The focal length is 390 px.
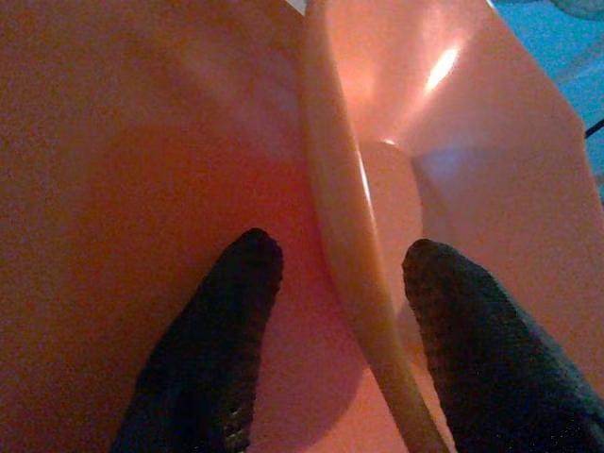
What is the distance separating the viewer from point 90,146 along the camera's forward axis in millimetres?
92

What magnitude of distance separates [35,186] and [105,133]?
22 millimetres

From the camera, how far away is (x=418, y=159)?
0.18 meters

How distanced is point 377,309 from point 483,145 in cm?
14.0

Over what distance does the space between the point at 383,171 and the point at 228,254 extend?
100mm

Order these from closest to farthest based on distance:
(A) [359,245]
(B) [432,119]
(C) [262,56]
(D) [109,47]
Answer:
1. (A) [359,245]
2. (D) [109,47]
3. (C) [262,56]
4. (B) [432,119]

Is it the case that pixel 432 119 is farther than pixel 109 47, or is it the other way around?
pixel 432 119

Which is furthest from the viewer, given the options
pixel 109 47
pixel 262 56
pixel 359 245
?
pixel 262 56

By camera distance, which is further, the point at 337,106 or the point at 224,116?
the point at 224,116

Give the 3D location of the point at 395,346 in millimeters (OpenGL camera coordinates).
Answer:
(18, -24, -77)

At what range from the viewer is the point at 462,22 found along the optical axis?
15.5 centimetres

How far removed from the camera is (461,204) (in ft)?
0.61

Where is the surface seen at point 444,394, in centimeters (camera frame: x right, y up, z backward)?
(2.6, -3.2, -7.2)

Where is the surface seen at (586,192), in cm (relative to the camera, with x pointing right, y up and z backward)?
(13.2, 1.7, -17.8)

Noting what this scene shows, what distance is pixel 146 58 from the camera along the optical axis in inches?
4.36

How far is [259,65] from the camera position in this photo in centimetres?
13.6

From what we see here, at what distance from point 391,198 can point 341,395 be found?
0.09 metres

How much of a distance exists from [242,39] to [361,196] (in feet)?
0.29

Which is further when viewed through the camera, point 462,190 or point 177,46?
point 462,190

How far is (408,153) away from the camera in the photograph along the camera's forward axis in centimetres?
17.7

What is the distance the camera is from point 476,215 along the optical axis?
0.19m

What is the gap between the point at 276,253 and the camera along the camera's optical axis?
8.6cm
